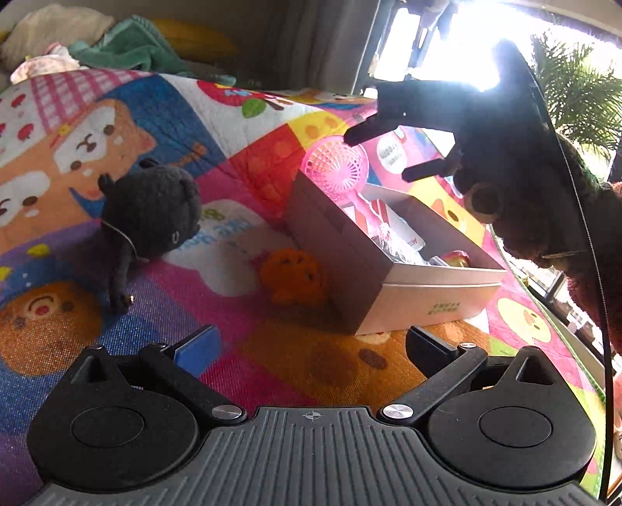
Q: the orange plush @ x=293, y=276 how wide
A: 5.5 cm
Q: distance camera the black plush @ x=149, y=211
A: 18.2 cm
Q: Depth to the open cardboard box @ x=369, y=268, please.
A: 21.0 cm
